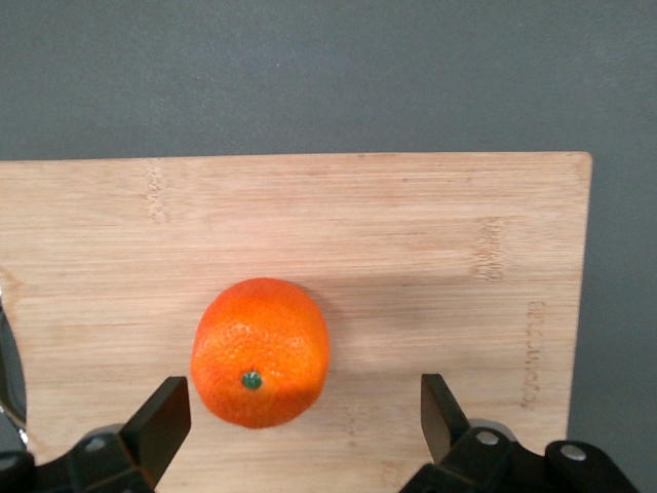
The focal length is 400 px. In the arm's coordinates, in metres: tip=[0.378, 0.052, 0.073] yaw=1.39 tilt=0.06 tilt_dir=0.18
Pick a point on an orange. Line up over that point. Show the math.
Orange: at (261, 351)
Where the gripper would land: (308, 384)
Gap right in the picture ~ -0.019 m
Gap up in the picture ~ 0.017 m
Picture right, in the arm's axes = (cos(yaw), sin(yaw)) = (cos(1.39), sin(1.39)) = (0.180, 0.984)
Picture up, in the arm's axes = (-sin(yaw), cos(yaw)) = (-0.984, 0.180)
Move = gap right * picture right + gap up * picture up = -0.019 * (0.180, 0.984) + 0.017 * (-0.984, 0.180) = (-0.020, -0.016) m
New position = tip + move = (0.378, 0.052) + (-0.020, -0.016) = (0.358, 0.036) m
Distance to move = sqrt((-0.020)**2 + (-0.016)**2) = 0.026 m
Lined up before the move (within 0.02 m)? 0.026 >= 0.02, so no
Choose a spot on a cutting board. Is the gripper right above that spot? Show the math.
Cutting board: at (438, 261)
Where the gripper would land: (308, 384)
Gap right in the picture ~ 0.073 m
Gap up in the picture ~ 0.046 m
Picture right, in the arm's axes = (cos(yaw), sin(yaw)) = (cos(1.39), sin(1.39)) = (0.180, 0.984)
Picture up, in the arm's axes = (-sin(yaw), cos(yaw)) = (-0.984, 0.180)
Move = gap right * picture right + gap up * picture up = 0.073 * (0.180, 0.984) + 0.046 * (-0.984, 0.180) = (-0.032, 0.080) m
New position = tip + move = (0.378, 0.052) + (-0.032, 0.080) = (0.346, 0.132) m
Distance to move = sqrt((-0.032)**2 + 0.080**2) = 0.086 m
Lined up (within 0.02 m)? 0.086 >= 0.02, so no
